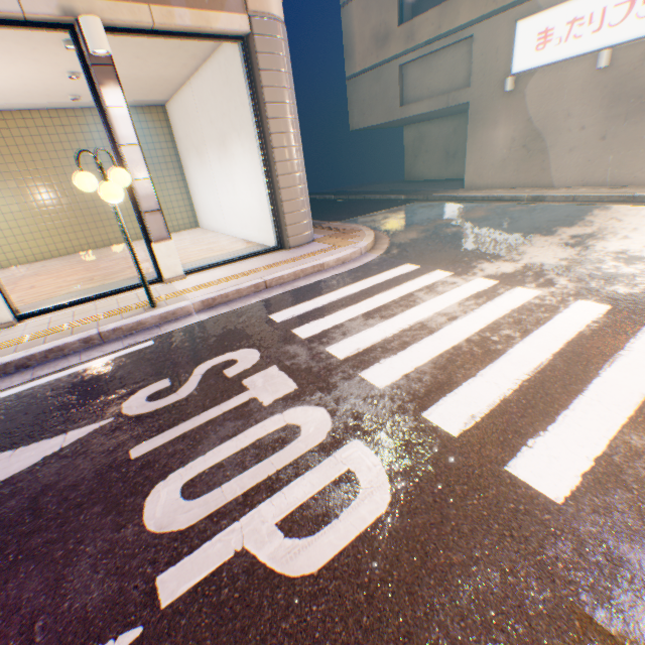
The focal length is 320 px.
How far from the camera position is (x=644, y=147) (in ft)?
31.0

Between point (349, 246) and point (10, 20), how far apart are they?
649 centimetres

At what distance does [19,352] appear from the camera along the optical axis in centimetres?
453

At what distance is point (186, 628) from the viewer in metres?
1.66

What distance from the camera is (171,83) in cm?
916

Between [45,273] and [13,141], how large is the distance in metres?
4.47

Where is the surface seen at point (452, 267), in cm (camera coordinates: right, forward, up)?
(243, 605, 103)

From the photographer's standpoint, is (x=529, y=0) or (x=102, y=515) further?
(x=529, y=0)

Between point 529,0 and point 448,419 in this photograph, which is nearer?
point 448,419

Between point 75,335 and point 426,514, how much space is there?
17.4 feet

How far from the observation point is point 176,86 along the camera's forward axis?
375 inches

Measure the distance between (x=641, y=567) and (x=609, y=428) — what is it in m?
1.04

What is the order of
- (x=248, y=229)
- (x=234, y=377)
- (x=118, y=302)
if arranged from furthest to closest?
1. (x=248, y=229)
2. (x=118, y=302)
3. (x=234, y=377)

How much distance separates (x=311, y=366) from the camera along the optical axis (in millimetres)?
3672

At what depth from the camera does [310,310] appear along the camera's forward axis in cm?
507

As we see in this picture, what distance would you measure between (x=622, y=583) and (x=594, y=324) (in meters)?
2.97

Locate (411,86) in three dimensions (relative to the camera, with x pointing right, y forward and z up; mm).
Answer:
(4148, 15000, 10992)

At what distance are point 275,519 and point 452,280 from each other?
4.63 meters

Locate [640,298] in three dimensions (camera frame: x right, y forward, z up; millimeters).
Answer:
(4055, 4113, 302)

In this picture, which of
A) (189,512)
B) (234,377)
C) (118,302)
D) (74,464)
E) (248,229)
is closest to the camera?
(189,512)

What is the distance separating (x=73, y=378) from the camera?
4.11 m

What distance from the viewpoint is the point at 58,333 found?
4.99 meters
